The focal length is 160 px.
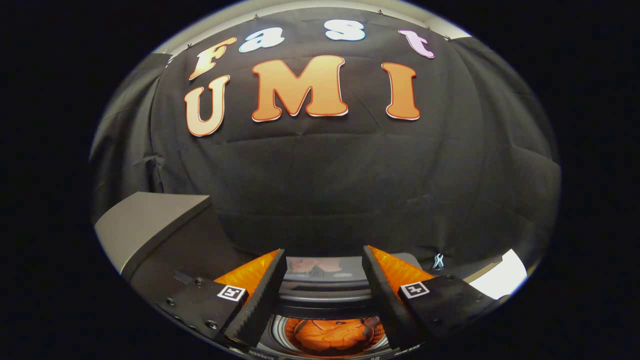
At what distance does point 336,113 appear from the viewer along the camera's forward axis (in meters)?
0.55

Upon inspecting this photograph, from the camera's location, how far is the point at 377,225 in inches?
29.11

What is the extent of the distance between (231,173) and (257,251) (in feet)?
1.86

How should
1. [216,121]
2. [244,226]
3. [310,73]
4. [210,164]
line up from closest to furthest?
[310,73] < [216,121] < [210,164] < [244,226]

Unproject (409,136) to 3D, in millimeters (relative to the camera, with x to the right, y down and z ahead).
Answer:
(352, -218, 578)

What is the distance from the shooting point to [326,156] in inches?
24.50

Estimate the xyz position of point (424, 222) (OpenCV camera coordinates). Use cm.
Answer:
(55.6, 25.7, 74.1)

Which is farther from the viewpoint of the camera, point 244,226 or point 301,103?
point 244,226

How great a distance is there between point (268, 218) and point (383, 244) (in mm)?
633

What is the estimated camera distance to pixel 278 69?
0.47m

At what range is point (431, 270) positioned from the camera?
854 millimetres

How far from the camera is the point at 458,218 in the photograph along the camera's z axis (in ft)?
2.41

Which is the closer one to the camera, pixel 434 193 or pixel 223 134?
pixel 223 134

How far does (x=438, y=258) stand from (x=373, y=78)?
1.36m

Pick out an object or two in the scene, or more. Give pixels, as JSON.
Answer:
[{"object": "raised lid", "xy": [325, 265]}, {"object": "washing machine", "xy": [325, 292]}]

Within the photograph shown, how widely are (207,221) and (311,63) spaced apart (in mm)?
693

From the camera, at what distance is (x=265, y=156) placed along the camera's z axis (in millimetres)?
627

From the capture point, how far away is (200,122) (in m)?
0.55
